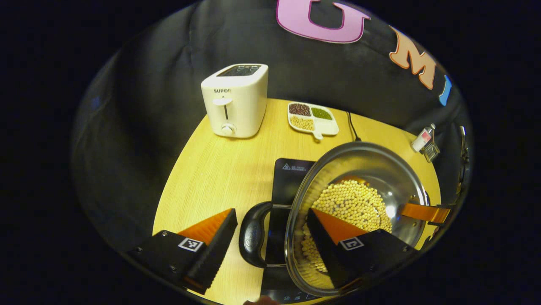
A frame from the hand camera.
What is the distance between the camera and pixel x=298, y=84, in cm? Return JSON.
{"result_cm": 39.3}
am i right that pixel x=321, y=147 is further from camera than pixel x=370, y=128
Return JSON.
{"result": false}
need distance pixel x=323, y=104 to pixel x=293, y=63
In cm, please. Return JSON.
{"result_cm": 21.2}
